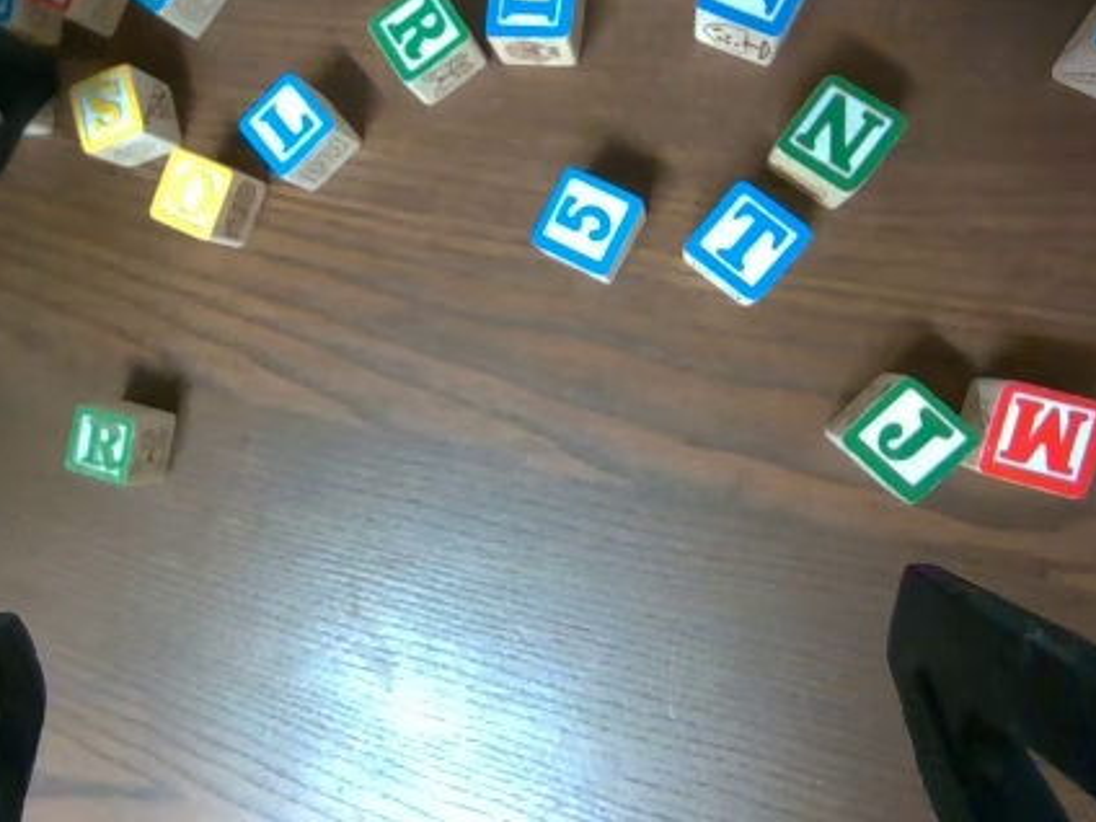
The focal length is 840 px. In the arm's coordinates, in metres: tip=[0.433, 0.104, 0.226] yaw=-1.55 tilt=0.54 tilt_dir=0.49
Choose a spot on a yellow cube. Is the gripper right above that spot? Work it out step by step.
Yellow cube: pixel (125, 120)
Going straight down, the gripper lands at: (600, 475)
Error right in the picture ≈ -0.187 m
Error up in the picture ≈ 0.142 m
Picture right, in the arm's axes = (cos(yaw), sin(yaw)) = (cos(-1.55), sin(-1.55)) = (0.021, -1.000)
Picture up, in the arm's axes = (-sin(yaw), cos(yaw)) = (1.000, 0.021)
Move = error right × picture right + error up × picture up = -0.187 × (0.021, -1.000) + 0.142 × (1.000, 0.021) = (0.138, 0.190) m
New position = tip + move = (0.433, 0.104) + (0.138, 0.190) = (0.571, 0.294) m
Length of the move = √(0.138² + 0.190²) = 0.235 m
Lined up (within 0.02 m)? 0.235 ≥ 0.02, so no
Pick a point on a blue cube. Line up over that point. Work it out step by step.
Blue cube: pixel (750, 239)
Going straight down, the gripper lands at: (600, 475)
Error right in the picture ≈ 0.053 m
Error up in the picture ≈ 0.082 m
Picture right, in the arm's axes = (cos(yaw), sin(yaw)) = (cos(-1.55), sin(-1.55)) = (0.021, -1.000)
Picture up, in the arm's axes = (-sin(yaw), cos(yaw)) = (1.000, 0.021)
Move = error right × picture right + error up × picture up = 0.053 × (0.021, -1.000) + 0.082 × (1.000, 0.021) = (0.083, -0.051) m
New position = tip + move = (0.433, 0.104) + (0.083, -0.051) = (0.516, 0.053) m
Length of the move = √(0.083² + (-0.051)²) = 0.097 m
Lined up to begin with (within 0.02 m)? 0.097 ≥ 0.02, so no
